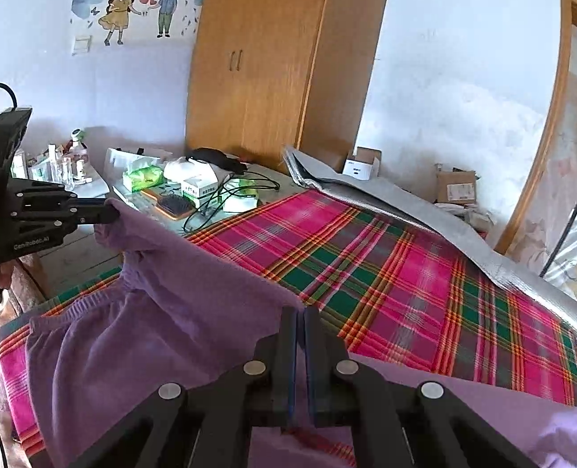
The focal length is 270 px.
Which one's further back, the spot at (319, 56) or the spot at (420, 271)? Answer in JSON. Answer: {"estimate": "spot at (319, 56)"}
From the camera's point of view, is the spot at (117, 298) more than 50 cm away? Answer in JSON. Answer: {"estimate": false}
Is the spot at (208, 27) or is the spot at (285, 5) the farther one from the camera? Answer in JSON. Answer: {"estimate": "spot at (208, 27)"}
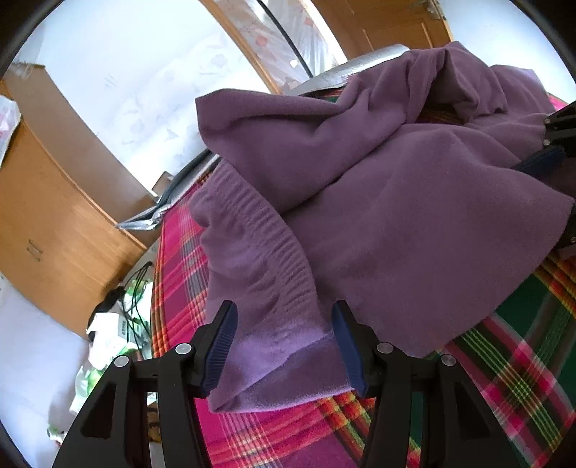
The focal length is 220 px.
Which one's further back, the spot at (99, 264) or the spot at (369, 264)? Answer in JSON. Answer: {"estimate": "spot at (99, 264)"}
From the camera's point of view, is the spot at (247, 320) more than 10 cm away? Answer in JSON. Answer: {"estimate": true}
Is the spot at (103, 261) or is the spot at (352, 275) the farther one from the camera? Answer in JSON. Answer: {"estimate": "spot at (103, 261)"}
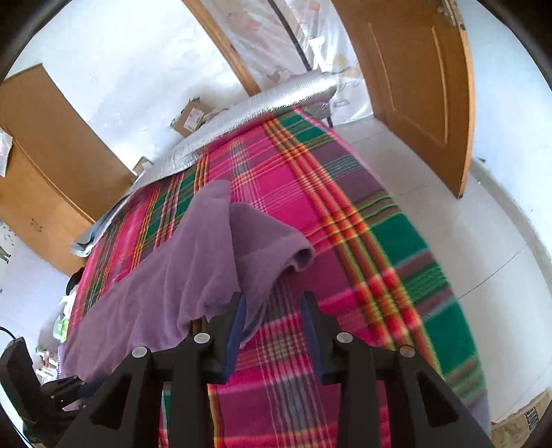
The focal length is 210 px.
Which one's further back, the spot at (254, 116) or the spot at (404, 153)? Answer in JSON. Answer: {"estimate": "spot at (404, 153)"}
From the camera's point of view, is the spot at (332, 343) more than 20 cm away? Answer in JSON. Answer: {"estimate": false}
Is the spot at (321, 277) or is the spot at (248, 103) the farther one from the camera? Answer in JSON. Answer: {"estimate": "spot at (248, 103)"}
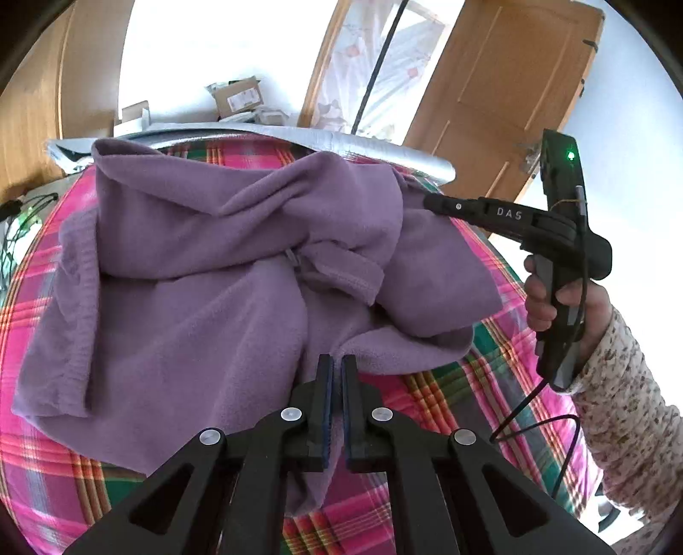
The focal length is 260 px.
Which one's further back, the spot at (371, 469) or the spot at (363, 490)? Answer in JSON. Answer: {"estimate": "spot at (363, 490)"}
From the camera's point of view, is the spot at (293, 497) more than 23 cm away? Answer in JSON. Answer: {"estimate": false}
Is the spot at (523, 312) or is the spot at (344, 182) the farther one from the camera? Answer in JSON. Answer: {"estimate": "spot at (523, 312)"}
